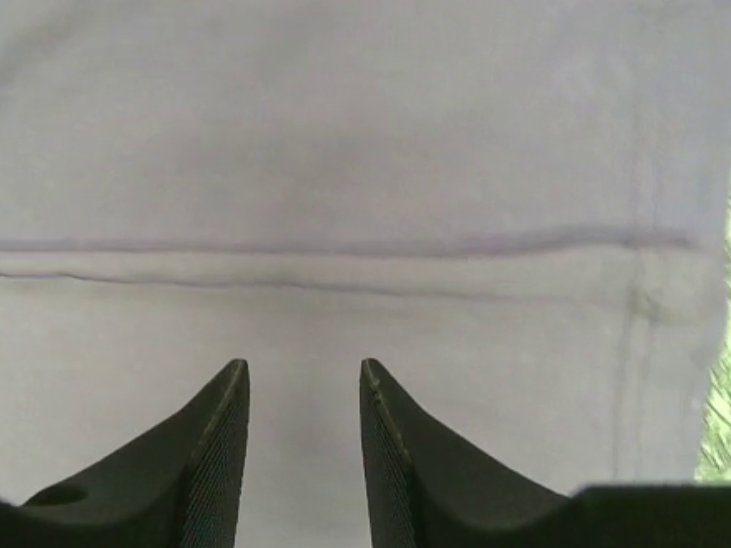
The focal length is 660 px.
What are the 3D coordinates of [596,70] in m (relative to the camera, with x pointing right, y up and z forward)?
(0.066, 0.058, 0.194)

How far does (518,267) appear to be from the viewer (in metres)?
0.205

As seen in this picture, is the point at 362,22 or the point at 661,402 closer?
the point at 362,22

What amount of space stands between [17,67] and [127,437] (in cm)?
12.3

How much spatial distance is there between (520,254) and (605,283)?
1.09 inches

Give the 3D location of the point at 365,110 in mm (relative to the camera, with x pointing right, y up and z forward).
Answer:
(0, 48, 195)

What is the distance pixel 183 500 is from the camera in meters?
0.072

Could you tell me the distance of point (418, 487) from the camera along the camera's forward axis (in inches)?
3.06

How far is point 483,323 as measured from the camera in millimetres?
209

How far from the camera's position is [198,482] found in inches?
3.20

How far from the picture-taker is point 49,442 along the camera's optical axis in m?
0.215

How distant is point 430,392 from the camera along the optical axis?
213 mm

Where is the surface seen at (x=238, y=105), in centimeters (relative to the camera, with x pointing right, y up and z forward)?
(-3.8, 5.0, 19.4)

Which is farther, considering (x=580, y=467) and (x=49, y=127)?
(x=580, y=467)

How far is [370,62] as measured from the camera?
0.633 ft

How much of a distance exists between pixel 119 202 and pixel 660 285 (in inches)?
6.65

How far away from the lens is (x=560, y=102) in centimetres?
19.6

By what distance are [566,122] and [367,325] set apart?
85mm

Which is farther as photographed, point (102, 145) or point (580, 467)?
point (580, 467)

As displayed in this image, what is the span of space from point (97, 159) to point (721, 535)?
198mm

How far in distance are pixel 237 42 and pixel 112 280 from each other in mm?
84
